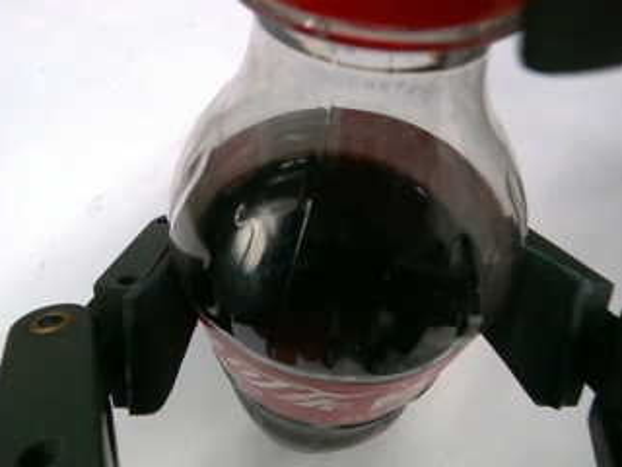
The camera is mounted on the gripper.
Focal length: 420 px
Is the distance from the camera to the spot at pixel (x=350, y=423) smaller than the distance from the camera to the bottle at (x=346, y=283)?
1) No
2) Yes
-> 1)
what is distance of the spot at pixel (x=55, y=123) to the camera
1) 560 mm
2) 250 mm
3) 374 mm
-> 2)
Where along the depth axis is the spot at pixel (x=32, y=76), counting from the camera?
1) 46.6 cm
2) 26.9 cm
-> 2)
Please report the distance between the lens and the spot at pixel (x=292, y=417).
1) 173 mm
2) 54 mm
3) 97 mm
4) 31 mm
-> 3)
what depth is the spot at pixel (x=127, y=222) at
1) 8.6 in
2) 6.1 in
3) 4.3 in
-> 1)
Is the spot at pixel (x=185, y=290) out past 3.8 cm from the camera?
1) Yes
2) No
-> 1)
